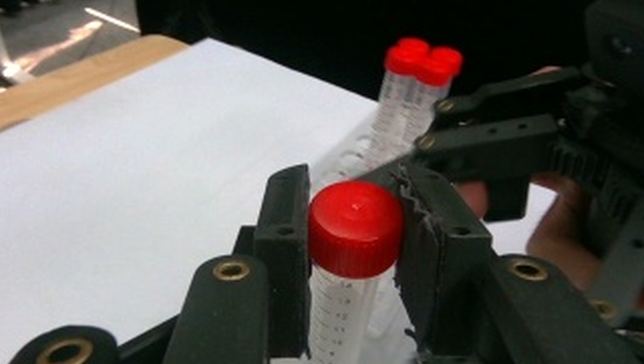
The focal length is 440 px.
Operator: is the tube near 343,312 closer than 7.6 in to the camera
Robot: yep
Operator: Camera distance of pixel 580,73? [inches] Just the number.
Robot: 6.6
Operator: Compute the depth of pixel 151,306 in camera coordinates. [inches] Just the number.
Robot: 10.4
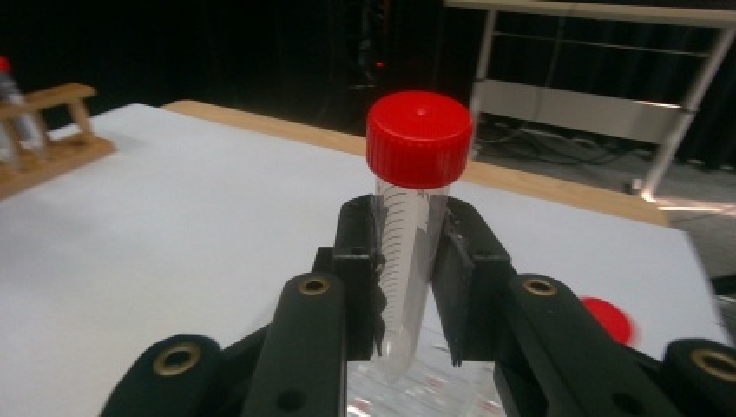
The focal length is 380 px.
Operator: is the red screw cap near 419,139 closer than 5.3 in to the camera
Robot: yep
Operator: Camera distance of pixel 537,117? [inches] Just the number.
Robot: 63.6
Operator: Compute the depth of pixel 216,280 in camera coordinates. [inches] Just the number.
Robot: 12.2
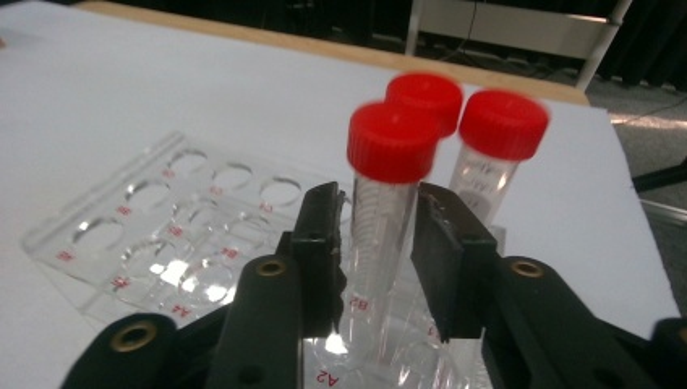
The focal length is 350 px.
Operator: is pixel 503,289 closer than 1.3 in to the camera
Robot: nope
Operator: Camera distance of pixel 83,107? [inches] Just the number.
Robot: 12.7
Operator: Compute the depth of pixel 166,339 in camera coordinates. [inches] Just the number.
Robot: 2.1
